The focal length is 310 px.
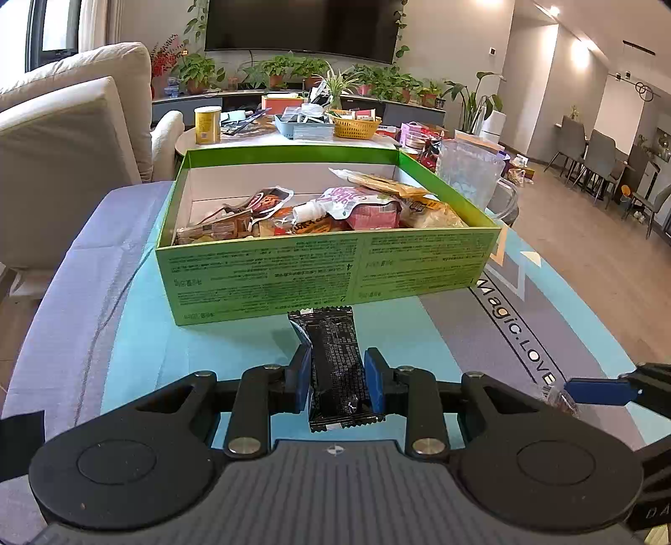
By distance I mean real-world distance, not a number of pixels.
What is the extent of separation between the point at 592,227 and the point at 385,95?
2.310 meters

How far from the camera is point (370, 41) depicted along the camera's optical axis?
2034 millimetres

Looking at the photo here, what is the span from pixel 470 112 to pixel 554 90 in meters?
1.697

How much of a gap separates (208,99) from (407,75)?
166.3cm

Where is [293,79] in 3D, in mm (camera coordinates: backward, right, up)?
(-2050, -316, 1561)

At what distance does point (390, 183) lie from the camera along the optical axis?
0.302 meters

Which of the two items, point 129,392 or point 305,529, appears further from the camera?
point 129,392

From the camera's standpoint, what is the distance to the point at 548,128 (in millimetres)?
3095

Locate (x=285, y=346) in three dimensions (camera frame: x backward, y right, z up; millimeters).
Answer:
(-215, -34, -45)

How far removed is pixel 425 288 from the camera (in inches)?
10.78

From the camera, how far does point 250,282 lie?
0.214 metres

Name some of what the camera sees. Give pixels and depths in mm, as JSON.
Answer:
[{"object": "snack bar", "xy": [339, 369], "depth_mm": 150}]

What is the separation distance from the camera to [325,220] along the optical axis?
0.956 ft

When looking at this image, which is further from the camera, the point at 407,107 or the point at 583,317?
the point at 407,107

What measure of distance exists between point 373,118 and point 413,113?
1.790m

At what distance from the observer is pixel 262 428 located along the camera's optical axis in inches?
2.66

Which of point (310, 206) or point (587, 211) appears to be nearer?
point (310, 206)

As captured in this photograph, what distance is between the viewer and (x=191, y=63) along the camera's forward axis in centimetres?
169.3
